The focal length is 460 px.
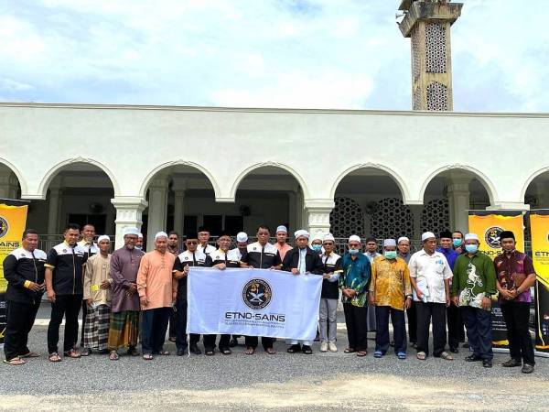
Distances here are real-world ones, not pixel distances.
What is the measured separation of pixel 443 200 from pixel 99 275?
12629mm

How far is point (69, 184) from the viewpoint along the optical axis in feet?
45.2

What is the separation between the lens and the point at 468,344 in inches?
244

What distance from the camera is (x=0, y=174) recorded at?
1130 centimetres

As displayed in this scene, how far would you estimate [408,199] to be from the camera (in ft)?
33.5

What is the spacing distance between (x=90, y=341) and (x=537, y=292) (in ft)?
18.8

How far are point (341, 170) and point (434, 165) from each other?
6.92 ft

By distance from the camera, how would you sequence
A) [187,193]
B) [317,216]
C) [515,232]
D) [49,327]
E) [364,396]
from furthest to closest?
[187,193] → [317,216] → [515,232] → [49,327] → [364,396]

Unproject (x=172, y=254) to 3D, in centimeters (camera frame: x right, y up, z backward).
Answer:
(-134, -63, -602)

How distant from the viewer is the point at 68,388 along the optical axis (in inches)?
169

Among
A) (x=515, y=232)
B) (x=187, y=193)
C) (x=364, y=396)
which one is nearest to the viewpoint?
(x=364, y=396)

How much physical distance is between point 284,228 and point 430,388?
104 inches

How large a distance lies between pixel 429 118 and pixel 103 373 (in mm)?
8777

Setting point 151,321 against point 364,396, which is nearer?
point 364,396

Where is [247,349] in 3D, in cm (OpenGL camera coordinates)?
(-35, -183, -584)

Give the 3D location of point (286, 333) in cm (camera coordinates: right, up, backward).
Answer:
(16, -163, -585)

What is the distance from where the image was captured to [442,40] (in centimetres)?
2469

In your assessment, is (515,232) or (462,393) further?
(515,232)

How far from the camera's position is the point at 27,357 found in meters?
5.51

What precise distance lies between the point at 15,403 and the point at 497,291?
5.12 m

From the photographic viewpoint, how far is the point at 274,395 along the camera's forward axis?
13.6 ft

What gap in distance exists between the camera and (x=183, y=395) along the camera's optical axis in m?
4.14

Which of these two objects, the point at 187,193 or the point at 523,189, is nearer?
the point at 523,189
